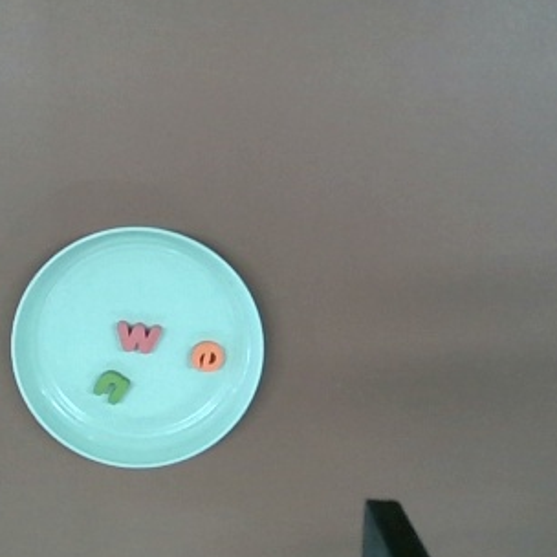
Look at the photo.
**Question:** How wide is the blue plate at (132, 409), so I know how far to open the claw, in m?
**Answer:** 0.198 m

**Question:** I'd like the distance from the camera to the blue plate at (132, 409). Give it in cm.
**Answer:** 58.9 cm

